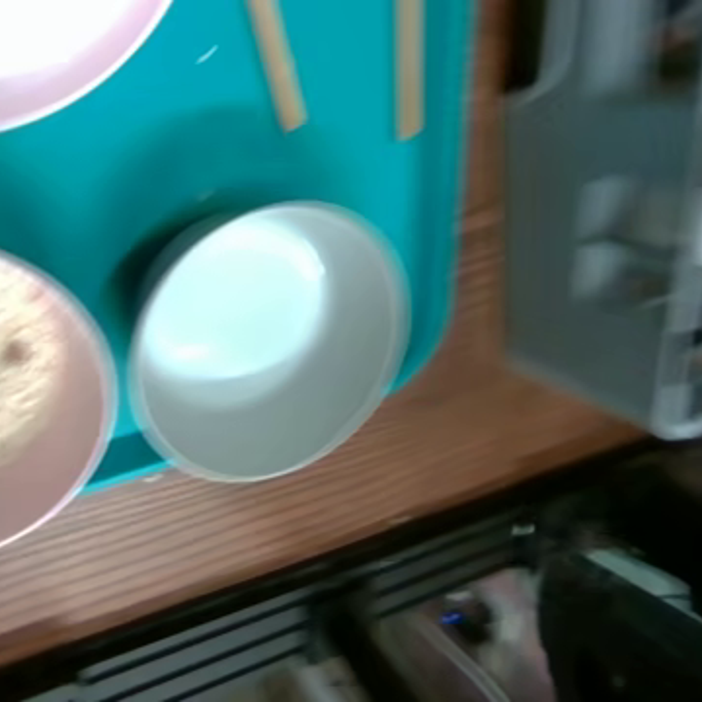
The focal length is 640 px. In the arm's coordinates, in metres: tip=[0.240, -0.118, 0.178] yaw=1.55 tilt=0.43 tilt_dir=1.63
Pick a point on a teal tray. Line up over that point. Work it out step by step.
Teal tray: at (119, 176)
Going straight down, the gripper lands at: (61, 260)
Error right in the picture ≈ 0.025 m
Error up in the picture ≈ 0.031 m
Picture right, in the arm's axes = (cos(yaw), sin(yaw)) = (cos(1.55), sin(1.55)) = (0.021, 1.000)
Picture up, in the arm's axes = (-sin(yaw), cos(yaw)) = (-1.000, 0.021)
Move = error right · picture right + error up · picture up = 0.025 · (0.021, 1.000) + 0.031 · (-1.000, 0.021) = (-0.030, 0.026) m
Goal = tip + move = (0.240, -0.118) + (-0.030, 0.026) = (0.210, -0.092) m
Length of the move = √((-0.030)² + 0.026²) = 0.040 m
Lined up before moving (within 0.02 m)? 0.040 ≥ 0.02, so no
